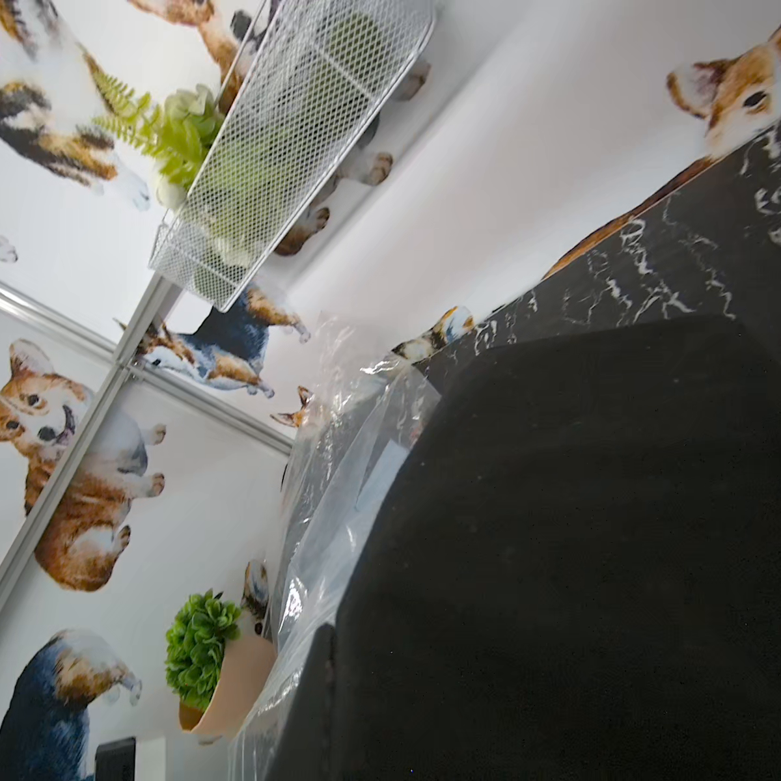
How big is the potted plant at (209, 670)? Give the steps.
True size ≈ 18.0 cm
Opposite edges: (181, 726), (240, 609)
Apparent size = √((240 − 181)² + (726 − 609)²) = 131 px
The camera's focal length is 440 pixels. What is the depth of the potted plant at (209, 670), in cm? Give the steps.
Depth = focal length × true size / apparent size = 440 × 18.0 / 131 = 60.5 cm
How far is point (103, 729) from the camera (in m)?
0.67
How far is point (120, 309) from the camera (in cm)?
81.4
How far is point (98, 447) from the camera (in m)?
0.81
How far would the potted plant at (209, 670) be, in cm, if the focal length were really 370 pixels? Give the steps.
Depth = focal length × true size / apparent size = 370 × 18.0 / 131 = 50.8 cm
